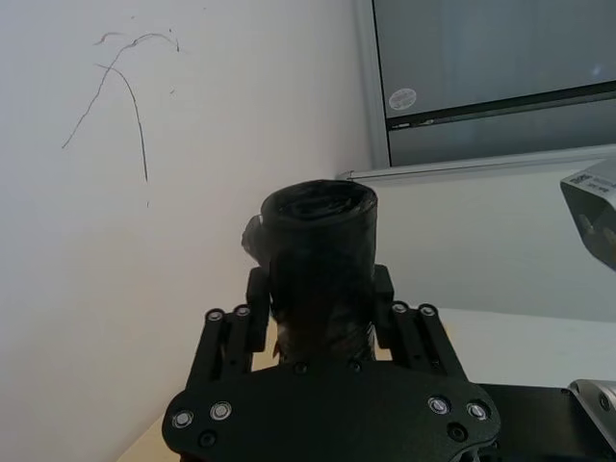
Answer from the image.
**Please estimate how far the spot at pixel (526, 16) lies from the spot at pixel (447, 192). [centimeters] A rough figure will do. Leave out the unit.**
50

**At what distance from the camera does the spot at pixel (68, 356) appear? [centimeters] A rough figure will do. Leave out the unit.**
28

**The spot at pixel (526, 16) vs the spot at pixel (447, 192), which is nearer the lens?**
spot at pixel (447, 192)

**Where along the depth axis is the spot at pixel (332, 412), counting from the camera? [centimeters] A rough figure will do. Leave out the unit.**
11

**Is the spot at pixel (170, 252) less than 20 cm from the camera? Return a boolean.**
false

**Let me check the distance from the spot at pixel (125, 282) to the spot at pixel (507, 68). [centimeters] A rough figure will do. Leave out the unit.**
95

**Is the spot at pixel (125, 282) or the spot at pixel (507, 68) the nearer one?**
spot at pixel (125, 282)

